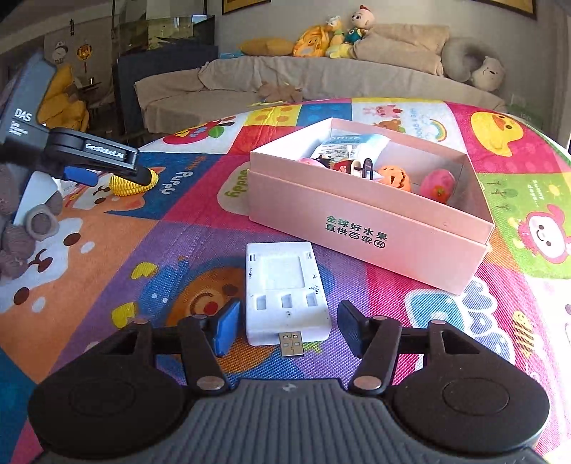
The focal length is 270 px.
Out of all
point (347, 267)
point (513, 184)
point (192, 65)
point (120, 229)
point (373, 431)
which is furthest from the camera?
point (192, 65)

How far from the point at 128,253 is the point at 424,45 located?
4.526 ft

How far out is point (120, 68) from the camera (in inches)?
59.80

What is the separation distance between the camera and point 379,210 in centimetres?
17.9

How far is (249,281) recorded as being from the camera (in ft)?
0.498

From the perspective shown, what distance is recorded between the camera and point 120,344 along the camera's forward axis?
0.070 m

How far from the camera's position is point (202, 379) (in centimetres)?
5.7

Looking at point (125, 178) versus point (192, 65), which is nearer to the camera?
point (125, 178)

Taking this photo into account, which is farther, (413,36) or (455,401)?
(413,36)

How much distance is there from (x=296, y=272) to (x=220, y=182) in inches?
8.11

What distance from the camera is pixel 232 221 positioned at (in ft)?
0.823

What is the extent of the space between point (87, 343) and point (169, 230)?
132 millimetres

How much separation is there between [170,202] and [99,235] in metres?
0.090

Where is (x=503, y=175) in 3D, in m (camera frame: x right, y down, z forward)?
(0.344, -0.106, 0.315)

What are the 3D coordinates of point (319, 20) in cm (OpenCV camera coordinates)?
(19.9, -143.3, 127.0)

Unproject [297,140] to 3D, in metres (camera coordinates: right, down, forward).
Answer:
(0.009, -0.109, 0.273)

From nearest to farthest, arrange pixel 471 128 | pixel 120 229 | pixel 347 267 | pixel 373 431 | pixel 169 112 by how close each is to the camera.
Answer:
pixel 373 431 < pixel 347 267 < pixel 120 229 < pixel 471 128 < pixel 169 112

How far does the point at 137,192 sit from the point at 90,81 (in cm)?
439.5

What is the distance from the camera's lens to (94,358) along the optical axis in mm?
54

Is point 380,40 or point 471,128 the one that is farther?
point 380,40

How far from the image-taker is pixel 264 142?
0.422m

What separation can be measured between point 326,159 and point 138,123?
2277 millimetres

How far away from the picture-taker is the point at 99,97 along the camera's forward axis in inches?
112.46
